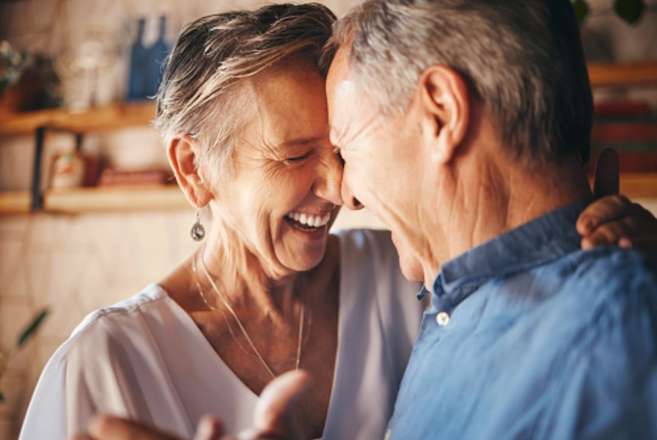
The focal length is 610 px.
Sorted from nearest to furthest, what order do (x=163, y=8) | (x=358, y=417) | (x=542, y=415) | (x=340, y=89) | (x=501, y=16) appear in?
1. (x=542, y=415)
2. (x=501, y=16)
3. (x=340, y=89)
4. (x=358, y=417)
5. (x=163, y=8)

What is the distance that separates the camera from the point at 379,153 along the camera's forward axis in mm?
963

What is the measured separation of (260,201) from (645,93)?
6.89 ft

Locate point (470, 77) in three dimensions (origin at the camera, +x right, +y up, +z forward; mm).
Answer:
(202, 203, 869)

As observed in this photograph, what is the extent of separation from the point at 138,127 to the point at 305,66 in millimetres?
2354

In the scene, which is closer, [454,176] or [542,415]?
[542,415]

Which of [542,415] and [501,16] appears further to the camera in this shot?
[501,16]

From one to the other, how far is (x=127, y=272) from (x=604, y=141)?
2.50 meters

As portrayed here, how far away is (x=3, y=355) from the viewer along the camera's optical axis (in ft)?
10.6

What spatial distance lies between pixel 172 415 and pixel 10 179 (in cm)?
311

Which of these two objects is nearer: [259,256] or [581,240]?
[581,240]

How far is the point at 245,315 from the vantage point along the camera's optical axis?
4.78ft

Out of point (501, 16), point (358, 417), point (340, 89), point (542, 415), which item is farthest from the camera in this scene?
point (358, 417)

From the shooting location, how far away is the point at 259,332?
1444 mm

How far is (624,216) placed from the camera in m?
0.87

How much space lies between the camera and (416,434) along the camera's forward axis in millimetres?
869

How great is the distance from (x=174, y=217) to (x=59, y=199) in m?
0.60

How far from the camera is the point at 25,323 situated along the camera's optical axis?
357cm

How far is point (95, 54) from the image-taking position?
350 cm

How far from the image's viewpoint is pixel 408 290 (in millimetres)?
1521

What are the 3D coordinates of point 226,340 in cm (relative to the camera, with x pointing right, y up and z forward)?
(-23, -27, 138)

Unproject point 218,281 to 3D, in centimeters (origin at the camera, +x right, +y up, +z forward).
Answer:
(-26, -15, 146)

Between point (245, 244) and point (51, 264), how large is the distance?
259 cm
